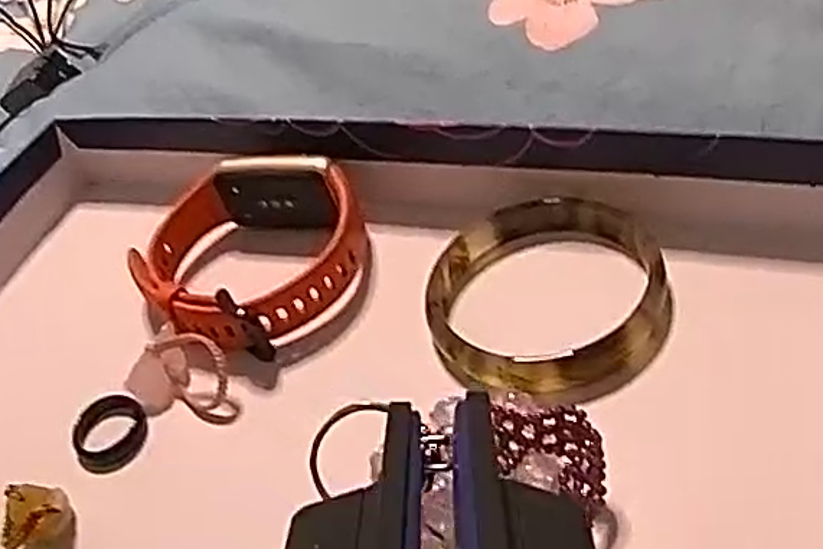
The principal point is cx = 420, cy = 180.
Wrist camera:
Suppose the camera sits at the origin with axes x right, y down, z forward. Where, in cm, is the orange watch?
(-5.5, -0.6, 26.9)

